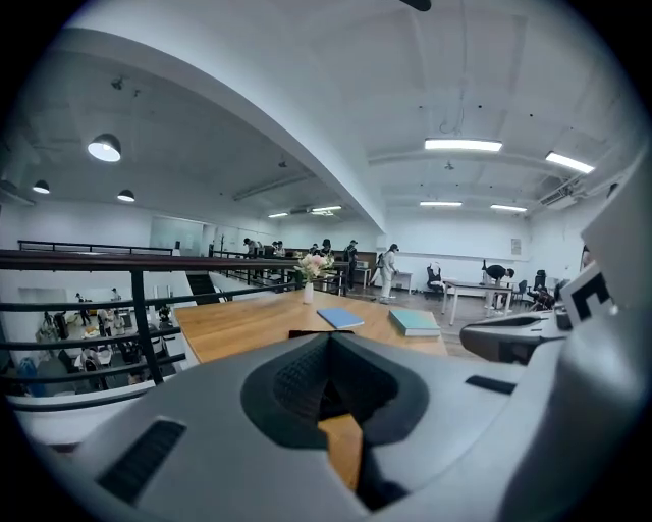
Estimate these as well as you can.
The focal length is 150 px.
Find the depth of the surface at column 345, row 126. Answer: approximately 2.01 m
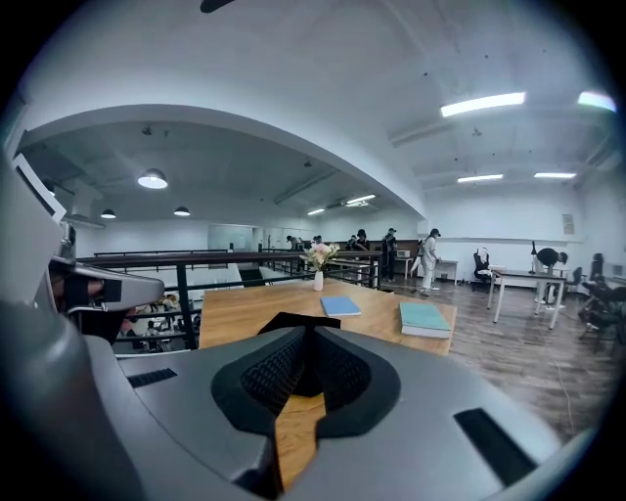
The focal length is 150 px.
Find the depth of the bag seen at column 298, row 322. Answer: approximately 0.48 m
